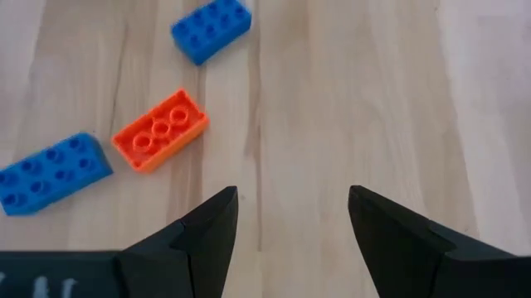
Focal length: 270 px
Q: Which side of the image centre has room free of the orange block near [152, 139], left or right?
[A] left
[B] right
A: B
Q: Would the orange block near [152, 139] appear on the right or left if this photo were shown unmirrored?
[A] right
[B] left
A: B
